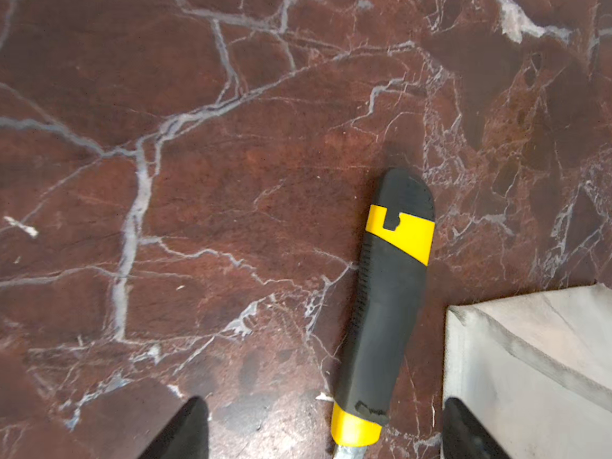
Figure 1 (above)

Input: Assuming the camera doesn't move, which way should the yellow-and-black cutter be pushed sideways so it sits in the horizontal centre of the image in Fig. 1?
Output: Left.
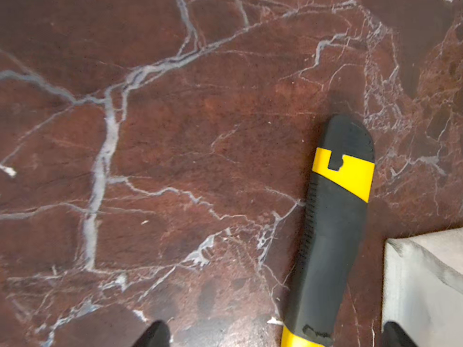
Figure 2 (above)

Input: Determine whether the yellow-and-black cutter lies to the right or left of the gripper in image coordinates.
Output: Right.
